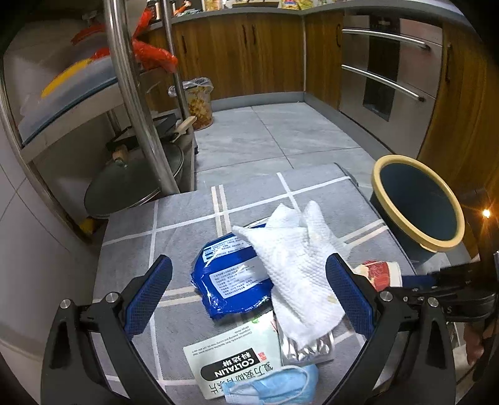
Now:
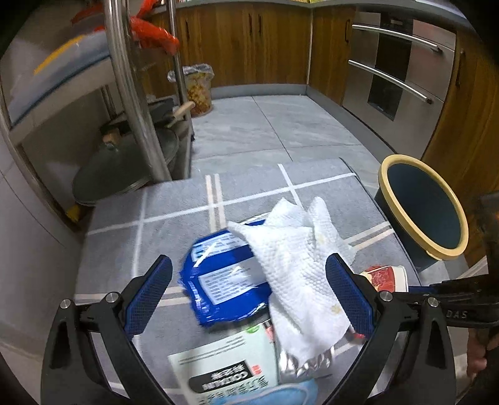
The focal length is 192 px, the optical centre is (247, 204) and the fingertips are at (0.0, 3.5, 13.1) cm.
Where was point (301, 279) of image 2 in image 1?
[299, 273]
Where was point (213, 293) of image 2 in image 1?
[221, 289]
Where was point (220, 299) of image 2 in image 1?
[228, 294]
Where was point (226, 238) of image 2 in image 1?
[232, 241]
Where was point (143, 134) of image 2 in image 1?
[151, 149]
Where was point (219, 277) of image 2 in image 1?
[226, 275]
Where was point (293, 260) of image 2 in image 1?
[290, 256]
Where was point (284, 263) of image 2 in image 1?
[282, 258]
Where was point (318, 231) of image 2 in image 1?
[311, 230]
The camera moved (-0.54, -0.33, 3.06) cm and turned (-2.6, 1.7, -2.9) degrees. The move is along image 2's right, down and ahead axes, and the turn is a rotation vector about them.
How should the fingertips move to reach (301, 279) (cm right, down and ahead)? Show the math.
Same point in image 1: (299, 273)
Lens distortion: too large to triangulate
Depth by eye ≈ 16.0 cm
Right of the camera ≈ 4.9 cm
Down from the camera ≈ 6.9 cm
Offset = (right, down, depth) - fingertips = (4.9, 6.9, 16.0) - (0.0, 3.5, 13.1) = (4.9, 3.4, 2.9) cm
Between the fingers? no
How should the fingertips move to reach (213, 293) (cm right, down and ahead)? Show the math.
Same point in image 1: (221, 289)
Lens distortion: too large to triangulate
Depth by eye ≈ 17.5 cm
Right of the camera ≈ -3.5 cm
Down from the camera ≈ 8.9 cm
Offset = (right, down, depth) - fingertips = (-3.5, 8.9, 17.5) - (0.0, 3.5, 13.1) = (-3.5, 5.4, 4.4) cm
Between the fingers? no
